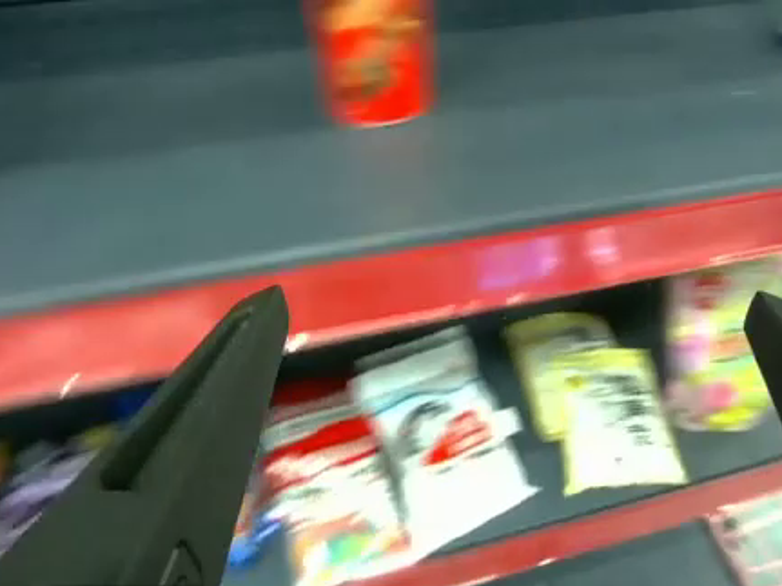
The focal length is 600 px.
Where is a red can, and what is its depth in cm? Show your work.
Position in the image: (372, 58)
Edge pixels: (320, 63), (430, 63)
Size in the image = 430 - 320 = 110 px
True size ≈ 7.7 cm
Depth = focal length · true size / size in the image = 600 · 7.7 / 110 = 42.0 cm
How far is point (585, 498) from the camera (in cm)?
68.1
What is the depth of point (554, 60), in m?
0.506
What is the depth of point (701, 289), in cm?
65.1
